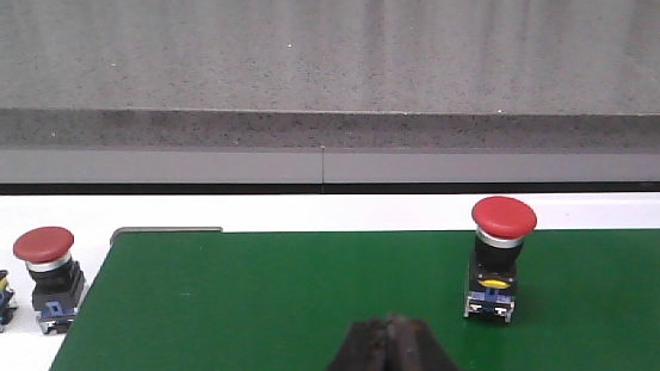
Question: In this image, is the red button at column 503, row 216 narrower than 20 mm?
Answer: no

